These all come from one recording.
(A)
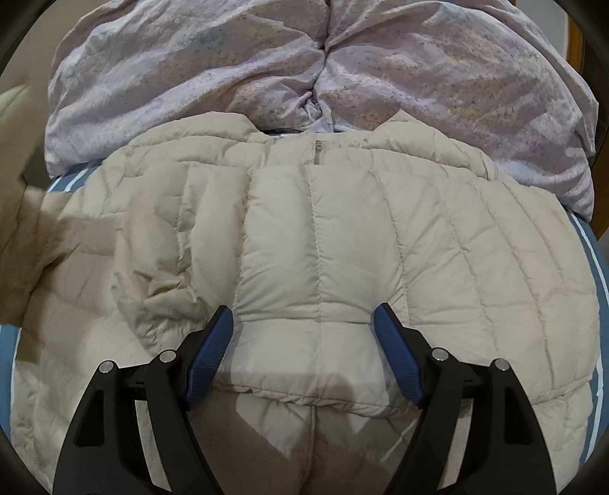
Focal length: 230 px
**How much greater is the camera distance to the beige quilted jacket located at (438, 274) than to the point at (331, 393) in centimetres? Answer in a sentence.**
Depth difference is 3.0 cm.

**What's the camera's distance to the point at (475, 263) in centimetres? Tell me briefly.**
Around 11.7 cm.

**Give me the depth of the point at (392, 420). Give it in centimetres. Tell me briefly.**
Estimated at 7.9 cm.

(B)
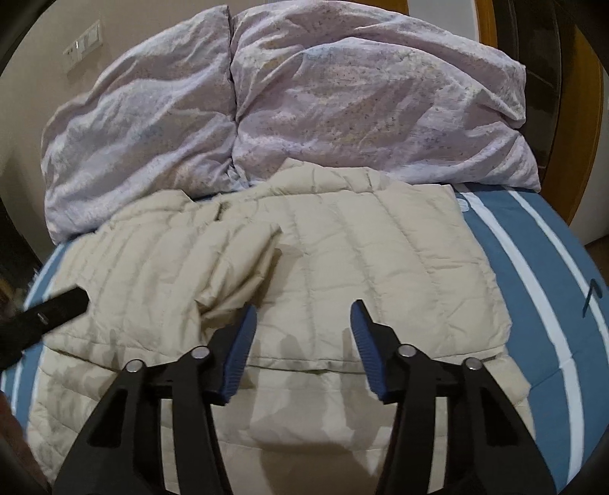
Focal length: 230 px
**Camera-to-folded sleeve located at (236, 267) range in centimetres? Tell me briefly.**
Roughly 16.6 cm from the viewpoint.

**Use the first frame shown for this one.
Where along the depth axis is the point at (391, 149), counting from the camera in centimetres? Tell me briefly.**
Roughly 19.0 cm from the viewpoint.

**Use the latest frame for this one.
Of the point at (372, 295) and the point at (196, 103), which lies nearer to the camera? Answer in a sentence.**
The point at (372, 295) is the nearer one.

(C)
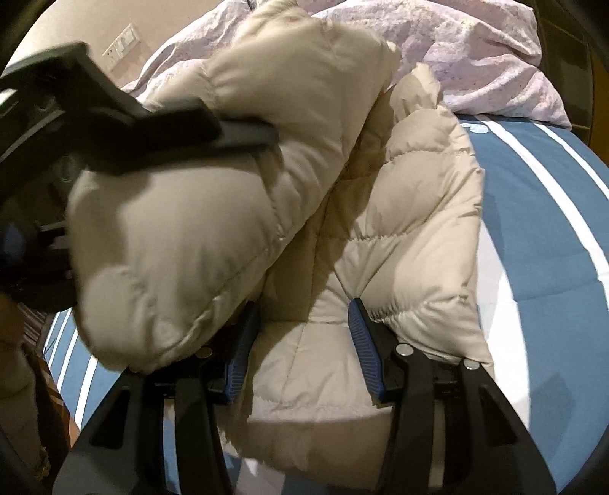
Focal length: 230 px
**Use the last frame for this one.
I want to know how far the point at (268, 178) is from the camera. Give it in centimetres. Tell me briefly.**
Around 7.3 cm.

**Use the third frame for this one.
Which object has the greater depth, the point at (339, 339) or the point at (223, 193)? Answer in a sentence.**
I think the point at (339, 339).

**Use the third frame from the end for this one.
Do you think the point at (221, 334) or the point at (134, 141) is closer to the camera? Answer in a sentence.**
The closer one is the point at (221, 334).

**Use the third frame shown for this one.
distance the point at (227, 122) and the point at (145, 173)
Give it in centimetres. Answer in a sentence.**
That's roughly 3.0 cm.

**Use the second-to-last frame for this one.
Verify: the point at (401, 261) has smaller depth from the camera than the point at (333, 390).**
No.

